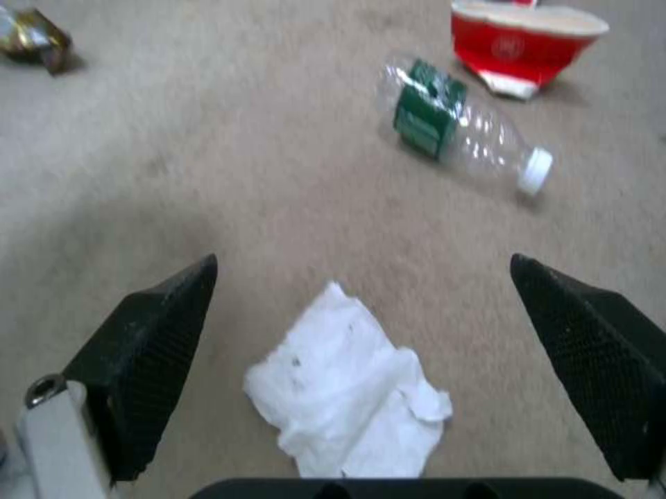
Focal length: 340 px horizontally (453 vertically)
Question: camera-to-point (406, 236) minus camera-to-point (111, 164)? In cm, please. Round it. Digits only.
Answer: -4

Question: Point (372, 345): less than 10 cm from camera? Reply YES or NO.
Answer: NO

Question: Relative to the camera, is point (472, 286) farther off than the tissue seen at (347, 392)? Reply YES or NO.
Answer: YES

